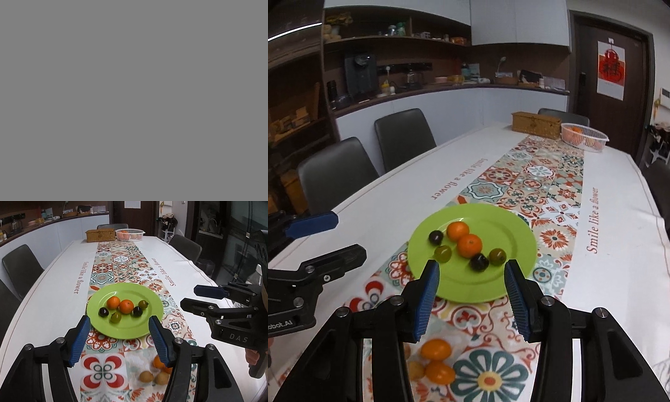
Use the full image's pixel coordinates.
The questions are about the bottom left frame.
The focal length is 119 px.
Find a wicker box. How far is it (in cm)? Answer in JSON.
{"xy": [100, 235], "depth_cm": 94.4}
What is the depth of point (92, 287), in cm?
43.9
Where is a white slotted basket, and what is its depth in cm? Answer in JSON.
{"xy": [136, 238], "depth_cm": 95.2}
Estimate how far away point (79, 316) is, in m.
0.33
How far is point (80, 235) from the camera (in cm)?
176.5
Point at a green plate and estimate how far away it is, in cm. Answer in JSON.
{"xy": [130, 330], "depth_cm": 27.5}
